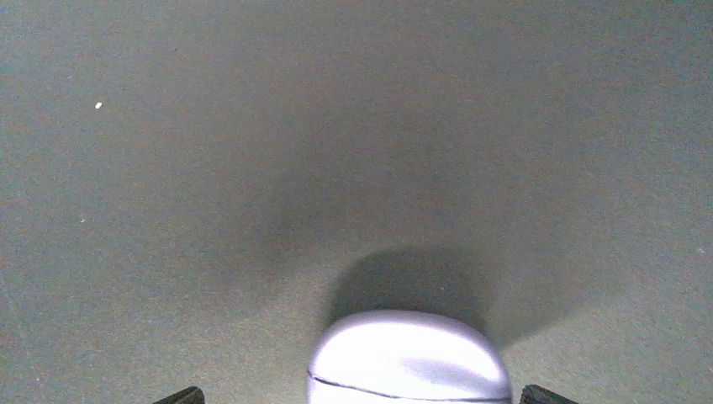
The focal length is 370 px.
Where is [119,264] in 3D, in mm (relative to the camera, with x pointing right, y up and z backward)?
(-93, -24, -144)

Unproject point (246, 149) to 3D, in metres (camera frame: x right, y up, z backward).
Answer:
(-0.041, 0.021, -0.142)

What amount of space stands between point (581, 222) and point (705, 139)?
52 millimetres

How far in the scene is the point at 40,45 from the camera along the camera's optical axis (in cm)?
15.4

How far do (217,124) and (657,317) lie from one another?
17.5 centimetres

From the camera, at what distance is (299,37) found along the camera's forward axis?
0.143 m

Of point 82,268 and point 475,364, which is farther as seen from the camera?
point 82,268

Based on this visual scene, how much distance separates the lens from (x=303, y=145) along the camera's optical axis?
0.460 feet

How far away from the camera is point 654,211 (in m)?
0.126

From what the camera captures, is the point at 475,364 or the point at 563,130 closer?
the point at 475,364

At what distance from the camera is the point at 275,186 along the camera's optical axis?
140 millimetres

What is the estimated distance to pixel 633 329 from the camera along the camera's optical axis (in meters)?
0.125

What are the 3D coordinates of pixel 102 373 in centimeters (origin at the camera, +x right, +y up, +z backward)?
(-9.8, -6.7, -14.2)

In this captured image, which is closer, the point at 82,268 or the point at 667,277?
the point at 667,277

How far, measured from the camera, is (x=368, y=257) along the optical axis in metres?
0.135

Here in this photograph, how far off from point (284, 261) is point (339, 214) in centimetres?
2.7

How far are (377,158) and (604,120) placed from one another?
0.083m

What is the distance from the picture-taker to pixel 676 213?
0.412 ft

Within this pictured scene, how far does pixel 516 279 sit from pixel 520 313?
0.012 m

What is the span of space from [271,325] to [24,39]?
161mm

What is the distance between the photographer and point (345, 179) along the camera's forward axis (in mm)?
138
